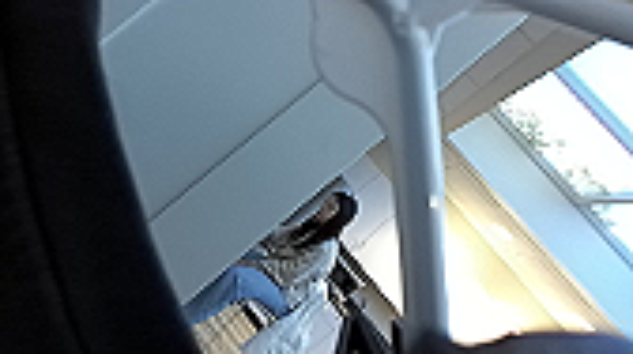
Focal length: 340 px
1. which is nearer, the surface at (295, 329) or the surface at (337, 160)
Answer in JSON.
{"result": "surface at (337, 160)"}
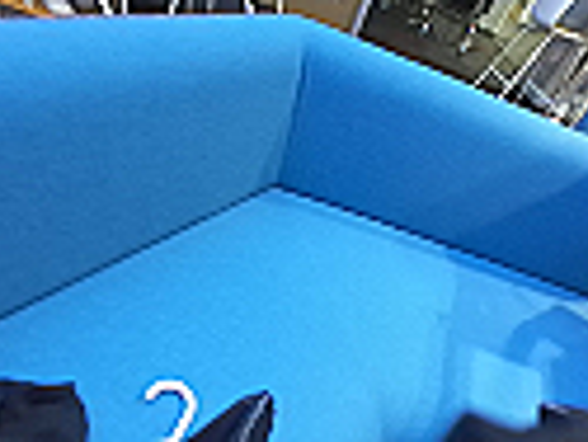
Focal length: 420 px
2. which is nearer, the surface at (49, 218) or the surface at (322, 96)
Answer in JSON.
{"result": "surface at (49, 218)"}
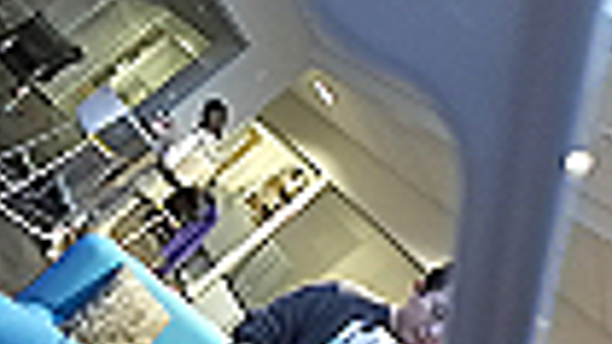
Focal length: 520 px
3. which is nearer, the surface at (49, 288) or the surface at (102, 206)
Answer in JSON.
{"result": "surface at (49, 288)"}
